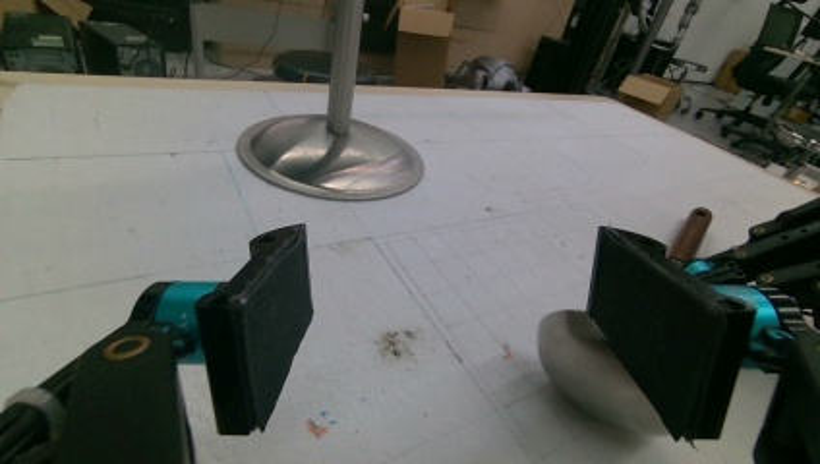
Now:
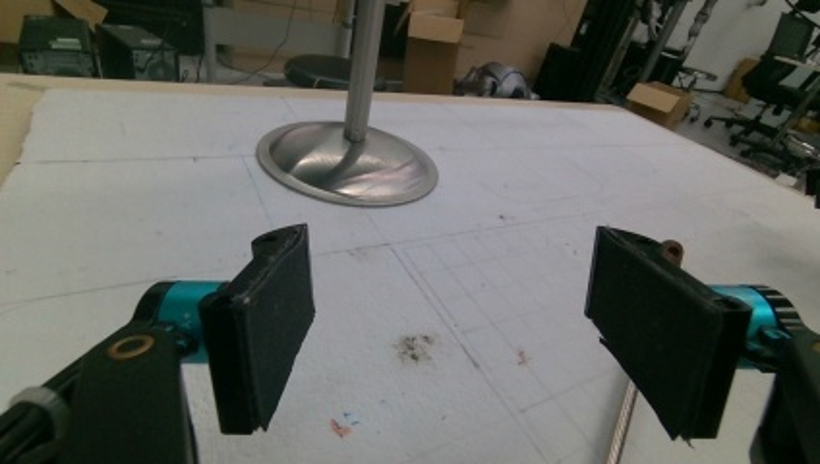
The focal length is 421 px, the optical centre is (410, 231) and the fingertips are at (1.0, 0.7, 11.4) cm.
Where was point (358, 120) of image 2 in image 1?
[341, 112]
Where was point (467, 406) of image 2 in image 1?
[449, 403]
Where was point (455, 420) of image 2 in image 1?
[437, 417]
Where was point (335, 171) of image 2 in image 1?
[318, 165]
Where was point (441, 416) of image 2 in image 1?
[423, 413]
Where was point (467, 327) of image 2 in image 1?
[450, 322]
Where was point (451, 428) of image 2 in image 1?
[433, 425]
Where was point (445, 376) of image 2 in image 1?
[428, 371]
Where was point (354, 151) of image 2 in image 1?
[338, 145]
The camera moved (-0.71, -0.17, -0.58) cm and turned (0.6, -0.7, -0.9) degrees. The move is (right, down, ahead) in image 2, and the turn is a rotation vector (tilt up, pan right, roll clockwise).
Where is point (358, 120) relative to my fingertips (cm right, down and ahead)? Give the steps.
In image 1: (341, 112)
Lens distortion: small
With the camera's turn undone = (341, 112) rotated by (-0.6, 0.7, 0.9) degrees = (348, 116)
Disparity in x = 348 - 358 = -10 px
Pixels from centre = 348 - 410 = -62 px
Depth = (focal length * move right - pixels from centre * move ahead) / disparity = (421 * (-0.71) - (-62) * (-0.58)) / (-10) = (-298.91 - 35.96) / (-10) = -334.87 / (-10) = 33.5 cm
Right of the camera = (x - centre x) * depth / focal length = (358 - 410) * 33.5 / 421 = -4.1 cm
Down from the camera = (y - centre y) * depth / focal length = (120 - 231) * 33.5 / 421 = -8.8 cm
Offset = (right, down, depth) - fingertips = (-4.1, -8.8, 33.5) - (1.0, 0.7, 11.4) = (-5.1, -9.5, 22.1) cm
Between the fingers? no
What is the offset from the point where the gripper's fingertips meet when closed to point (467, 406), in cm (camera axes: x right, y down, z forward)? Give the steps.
In image 1: (449, 403)
Lens distortion: small
With the camera's turn undone = (449, 403) rotated by (-0.6, 0.7, 0.9) degrees = (452, 409)
Disparity in x = 452 - 467 = -15 px
Pixels from centre = 452 - 410 = 42 px
Depth = (focal length * move right - pixels from centre * move ahead) / disparity = (421 * (-0.71) - 42 * (-0.58)) / (-15) = (-298.91 - (-24.36)) / (-15) = -274.55 / (-15) = 18.3 cm
Right of the camera = (x - centre x) * depth / focal length = (467 - 410) * 18.3 / 421 = 2.5 cm
Down from the camera = (y - centre y) * depth / focal length = (406 - 231) * 18.3 / 421 = 7.6 cm
Offset = (right, down, depth) - fingertips = (2.5, 7.6, 18.3) - (1.0, 0.7, 11.4) = (1.5, 6.9, 6.9) cm
Between the fingers? no
